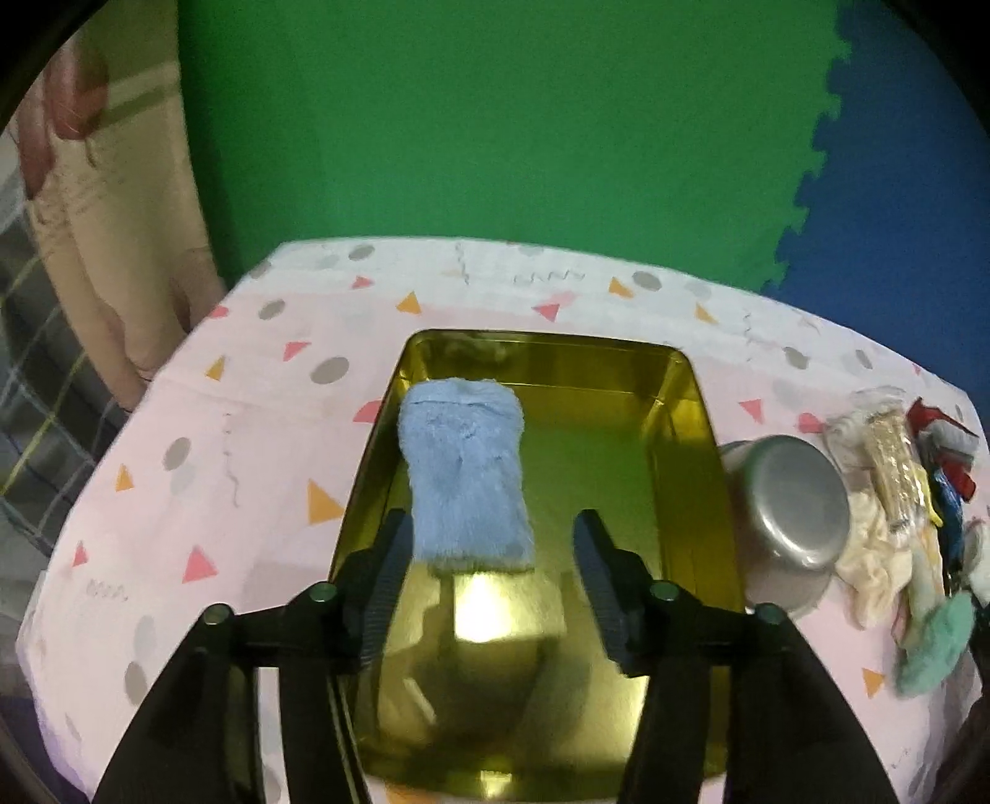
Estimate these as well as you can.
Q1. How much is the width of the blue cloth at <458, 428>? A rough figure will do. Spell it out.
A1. Six centimetres

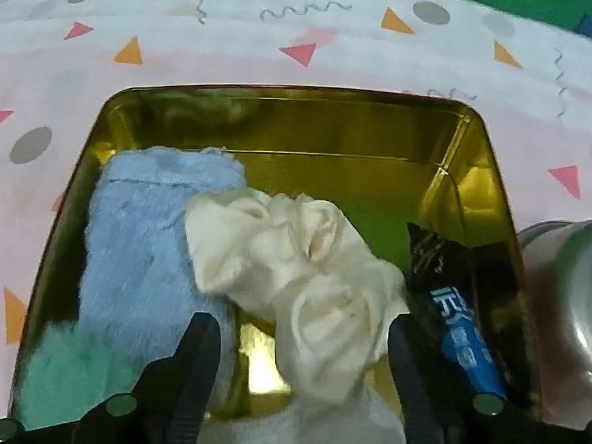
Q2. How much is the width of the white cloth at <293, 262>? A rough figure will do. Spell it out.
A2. Five centimetres

